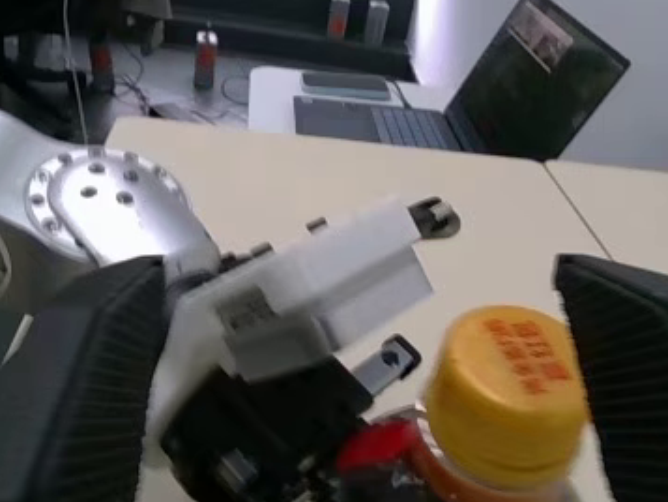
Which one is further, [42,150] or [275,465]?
[42,150]

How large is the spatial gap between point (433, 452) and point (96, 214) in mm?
132

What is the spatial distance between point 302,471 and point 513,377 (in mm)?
73

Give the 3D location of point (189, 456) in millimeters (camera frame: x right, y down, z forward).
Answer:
(-38, 53, 192)

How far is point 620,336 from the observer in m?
0.087

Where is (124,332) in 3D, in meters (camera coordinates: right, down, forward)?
(-0.023, 0.009, 0.079)

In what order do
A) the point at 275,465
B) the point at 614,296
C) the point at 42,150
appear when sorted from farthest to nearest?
the point at 42,150
the point at 275,465
the point at 614,296

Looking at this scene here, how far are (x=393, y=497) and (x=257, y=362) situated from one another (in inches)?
1.81

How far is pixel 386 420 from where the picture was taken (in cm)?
18.0

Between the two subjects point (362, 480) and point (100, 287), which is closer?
point (100, 287)

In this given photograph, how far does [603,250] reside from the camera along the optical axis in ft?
1.750

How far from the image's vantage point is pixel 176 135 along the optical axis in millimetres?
576

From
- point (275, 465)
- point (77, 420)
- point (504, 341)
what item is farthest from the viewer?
point (275, 465)

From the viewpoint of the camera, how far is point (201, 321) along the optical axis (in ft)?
0.613

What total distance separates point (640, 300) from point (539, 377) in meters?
0.053

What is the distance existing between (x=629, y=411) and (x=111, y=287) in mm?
60

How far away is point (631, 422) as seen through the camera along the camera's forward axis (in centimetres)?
8.5

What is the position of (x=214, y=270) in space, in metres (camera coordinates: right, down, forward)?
(-0.039, 0.006, 0.234)

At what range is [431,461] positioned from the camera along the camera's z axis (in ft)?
0.488

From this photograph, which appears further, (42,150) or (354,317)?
(42,150)

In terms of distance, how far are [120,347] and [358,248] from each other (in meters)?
0.085

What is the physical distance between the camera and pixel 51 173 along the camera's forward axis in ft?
0.760

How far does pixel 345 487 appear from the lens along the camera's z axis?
17.2 cm
